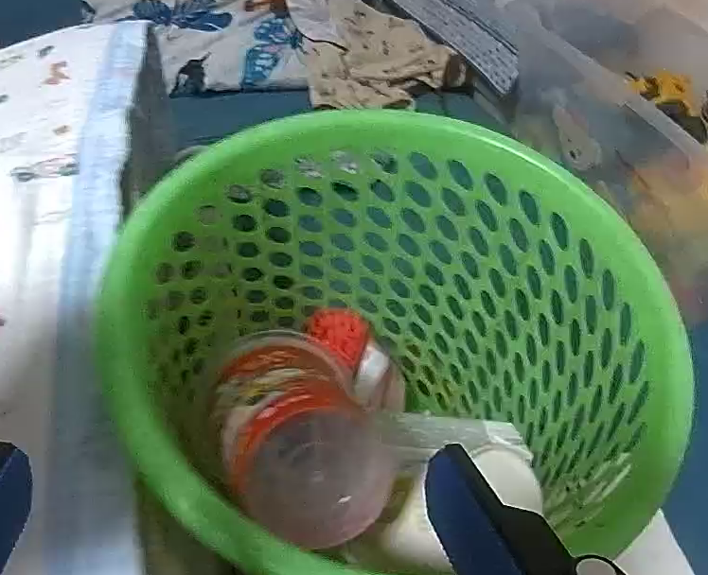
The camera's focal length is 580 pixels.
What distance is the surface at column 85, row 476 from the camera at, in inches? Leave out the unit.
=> 7.4
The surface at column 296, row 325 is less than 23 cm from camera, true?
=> No
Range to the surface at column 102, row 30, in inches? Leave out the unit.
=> 19.7
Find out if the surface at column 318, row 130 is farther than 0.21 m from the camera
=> Yes
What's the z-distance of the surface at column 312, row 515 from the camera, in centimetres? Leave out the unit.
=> 19.8
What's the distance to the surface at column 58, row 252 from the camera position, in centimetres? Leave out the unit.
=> 27.2
